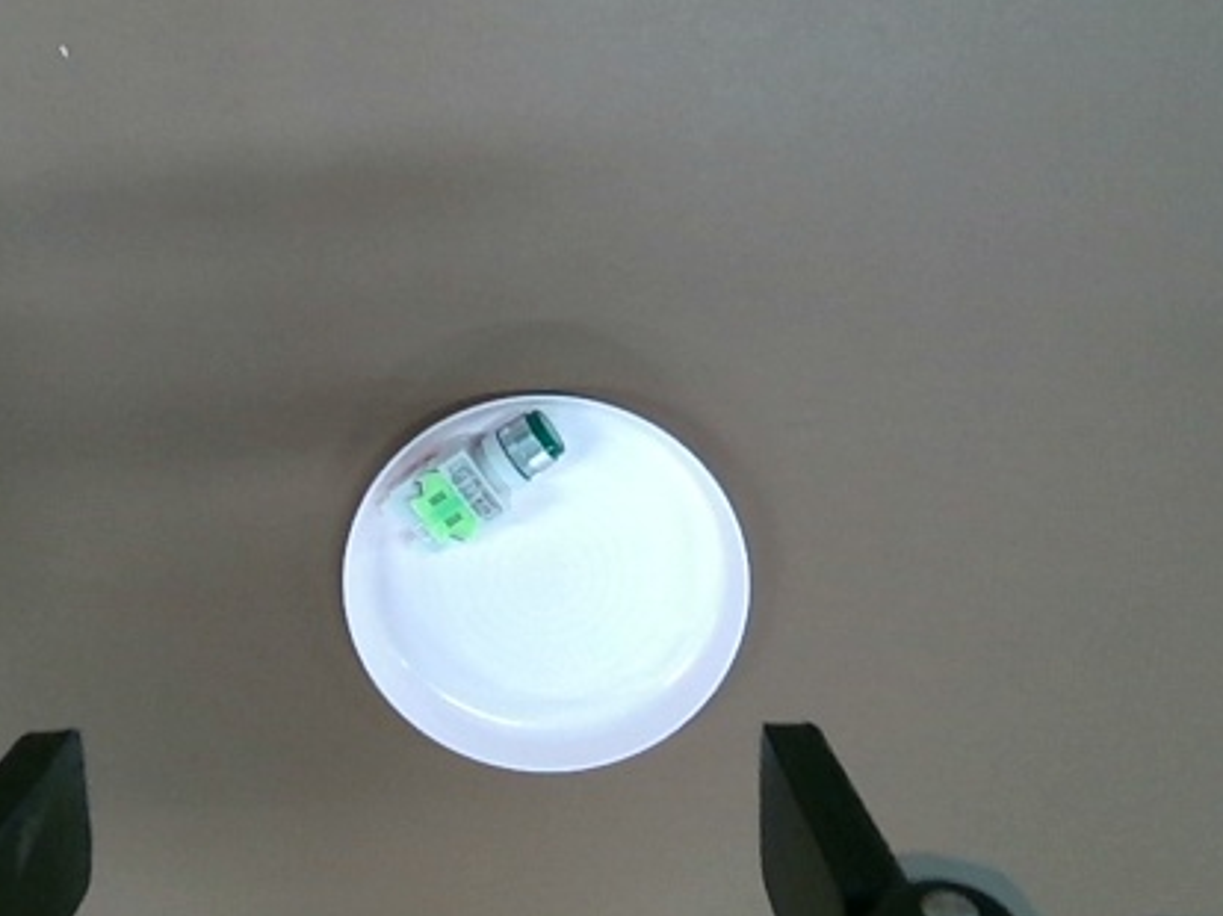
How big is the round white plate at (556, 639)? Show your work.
True size ~ 18.5 cm
Edges: (344, 583), (748, 583)
Size in pixels = 748 - 344 = 404 px
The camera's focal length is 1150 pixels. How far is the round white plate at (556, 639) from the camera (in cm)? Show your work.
Distance from the camera = focal length * true size / size in pixels = 1150 * 18.5 / 404 = 52.7 cm
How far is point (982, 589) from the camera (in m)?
0.53
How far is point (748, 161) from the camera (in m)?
0.49
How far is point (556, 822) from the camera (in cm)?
56.3
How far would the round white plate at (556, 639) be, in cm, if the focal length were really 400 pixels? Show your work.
Distance from the camera = focal length * true size / size in pixels = 400 * 18.5 / 404 = 18.3 cm
